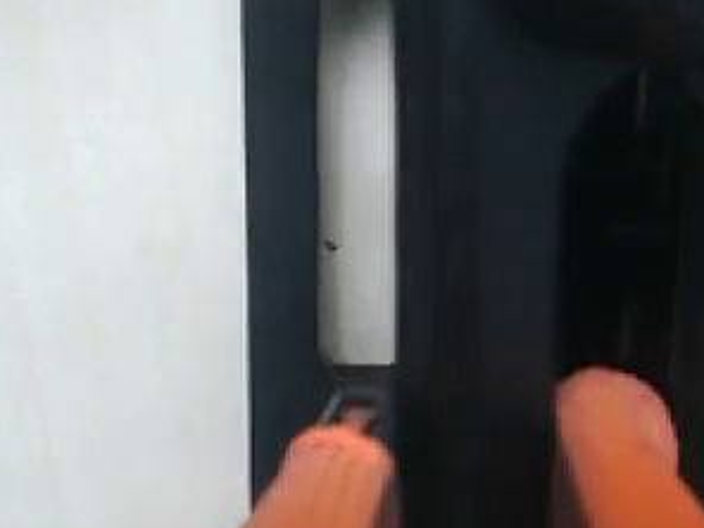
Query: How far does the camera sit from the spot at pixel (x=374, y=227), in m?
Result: 0.250 m
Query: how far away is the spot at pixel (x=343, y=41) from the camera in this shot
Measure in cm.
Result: 23.4 cm
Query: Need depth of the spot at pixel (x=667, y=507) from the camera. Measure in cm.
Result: 9.1 cm
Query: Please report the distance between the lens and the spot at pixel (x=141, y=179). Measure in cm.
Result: 25.1 cm
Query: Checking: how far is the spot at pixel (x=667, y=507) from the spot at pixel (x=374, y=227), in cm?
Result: 16.2 cm
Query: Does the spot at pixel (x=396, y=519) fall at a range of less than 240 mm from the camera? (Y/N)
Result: Y
